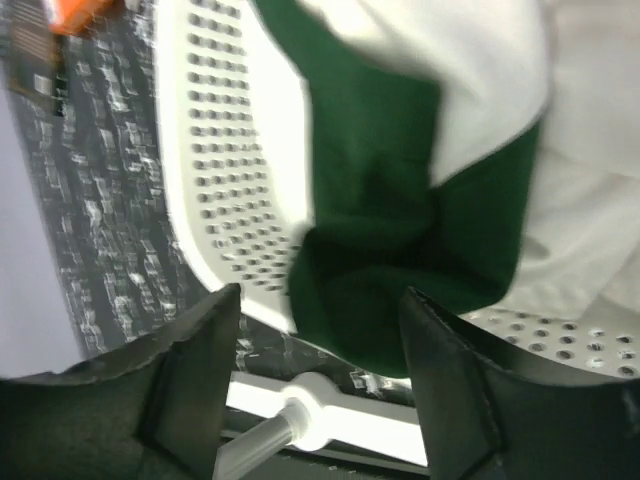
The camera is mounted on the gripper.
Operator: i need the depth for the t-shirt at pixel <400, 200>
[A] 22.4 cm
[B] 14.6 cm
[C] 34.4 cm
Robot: B
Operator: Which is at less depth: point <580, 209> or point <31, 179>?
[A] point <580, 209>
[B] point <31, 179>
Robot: A
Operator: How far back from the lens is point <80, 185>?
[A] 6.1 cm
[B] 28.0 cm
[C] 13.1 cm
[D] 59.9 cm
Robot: D
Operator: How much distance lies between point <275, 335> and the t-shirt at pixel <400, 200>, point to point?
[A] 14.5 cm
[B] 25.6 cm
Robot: B
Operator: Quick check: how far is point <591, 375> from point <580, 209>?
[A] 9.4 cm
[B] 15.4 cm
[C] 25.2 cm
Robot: A
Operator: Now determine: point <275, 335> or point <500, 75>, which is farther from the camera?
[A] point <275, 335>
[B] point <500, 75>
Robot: A
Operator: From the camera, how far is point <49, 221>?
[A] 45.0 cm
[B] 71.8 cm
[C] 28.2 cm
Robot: B
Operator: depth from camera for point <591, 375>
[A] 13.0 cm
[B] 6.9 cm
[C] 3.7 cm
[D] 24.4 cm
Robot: B
